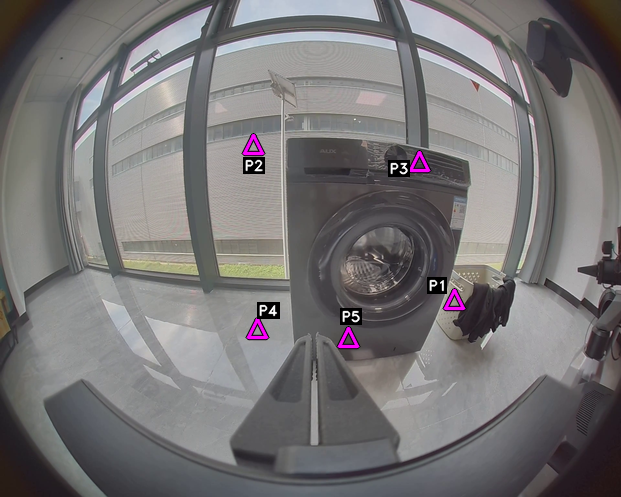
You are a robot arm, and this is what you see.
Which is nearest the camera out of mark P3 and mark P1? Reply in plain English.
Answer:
That's mark P3.
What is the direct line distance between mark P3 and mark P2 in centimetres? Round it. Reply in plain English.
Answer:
99 centimeters or so.
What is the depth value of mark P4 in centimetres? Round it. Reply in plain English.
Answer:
About 83 centimeters from the camera.
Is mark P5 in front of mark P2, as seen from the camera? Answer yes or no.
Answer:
Yes.
